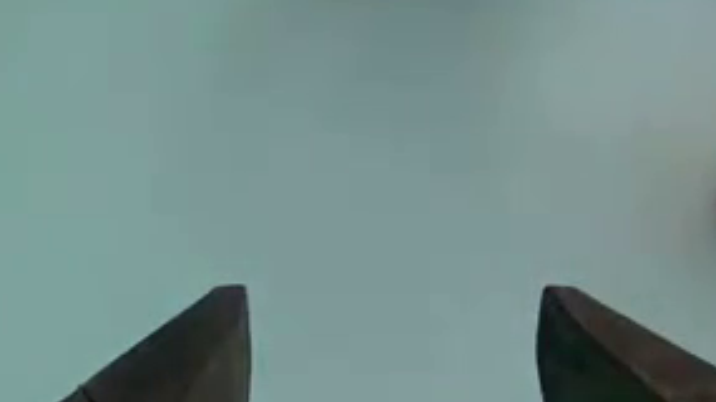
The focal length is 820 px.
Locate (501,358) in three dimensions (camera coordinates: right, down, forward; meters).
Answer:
(0.060, 0.066, 0.346)

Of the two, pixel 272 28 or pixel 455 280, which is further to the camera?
pixel 272 28

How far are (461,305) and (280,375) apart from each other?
0.275 feet

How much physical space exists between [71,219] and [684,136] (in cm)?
29.6

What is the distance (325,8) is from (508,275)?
17.2 cm

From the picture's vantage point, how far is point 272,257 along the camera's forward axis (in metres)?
0.369

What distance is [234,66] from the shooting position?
41.6 cm

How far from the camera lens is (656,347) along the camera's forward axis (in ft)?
0.292

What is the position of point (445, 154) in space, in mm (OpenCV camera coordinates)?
(42, -23, 392)

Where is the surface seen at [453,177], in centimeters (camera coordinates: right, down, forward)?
(4.5, -1.2, 38.7)

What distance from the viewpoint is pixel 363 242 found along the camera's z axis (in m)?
0.372

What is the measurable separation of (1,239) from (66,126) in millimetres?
65

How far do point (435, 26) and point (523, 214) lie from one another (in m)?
0.114

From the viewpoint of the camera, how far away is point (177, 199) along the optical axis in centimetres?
38.3

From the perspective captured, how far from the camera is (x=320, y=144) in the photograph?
395 mm

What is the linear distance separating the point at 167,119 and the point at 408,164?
122mm

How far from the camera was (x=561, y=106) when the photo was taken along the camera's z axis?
1.325 feet

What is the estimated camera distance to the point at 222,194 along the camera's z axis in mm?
384

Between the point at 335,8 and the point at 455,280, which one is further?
the point at 335,8

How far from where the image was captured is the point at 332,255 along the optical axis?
36.9cm
